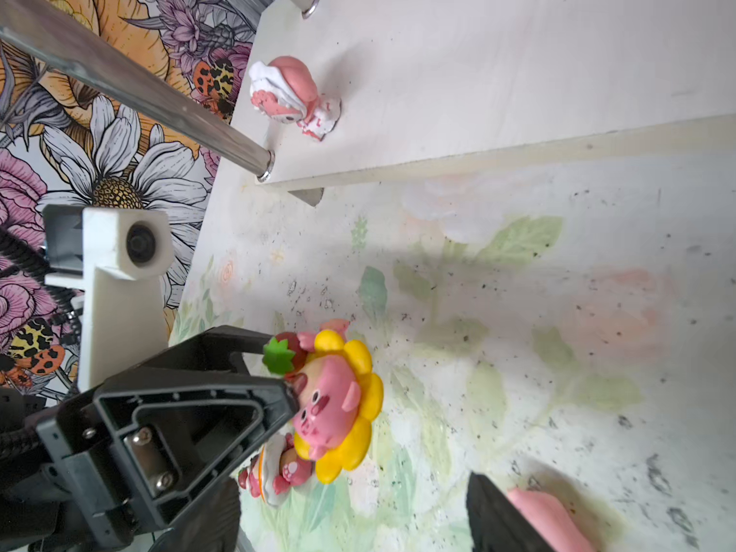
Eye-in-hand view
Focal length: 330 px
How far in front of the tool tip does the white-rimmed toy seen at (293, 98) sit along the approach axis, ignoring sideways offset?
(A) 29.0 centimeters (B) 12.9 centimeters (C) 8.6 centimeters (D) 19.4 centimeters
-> D
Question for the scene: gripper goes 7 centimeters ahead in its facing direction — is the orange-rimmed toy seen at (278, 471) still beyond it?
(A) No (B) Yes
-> B
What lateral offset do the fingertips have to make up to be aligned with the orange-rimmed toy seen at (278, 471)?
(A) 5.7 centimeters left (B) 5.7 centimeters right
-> A
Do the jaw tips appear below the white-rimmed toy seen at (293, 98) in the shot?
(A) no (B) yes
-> B
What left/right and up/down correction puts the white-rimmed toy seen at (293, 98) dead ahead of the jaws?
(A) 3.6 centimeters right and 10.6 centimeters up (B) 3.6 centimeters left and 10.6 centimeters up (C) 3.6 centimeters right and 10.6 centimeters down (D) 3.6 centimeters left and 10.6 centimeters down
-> B
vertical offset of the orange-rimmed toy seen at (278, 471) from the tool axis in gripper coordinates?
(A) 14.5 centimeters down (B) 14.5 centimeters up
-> A
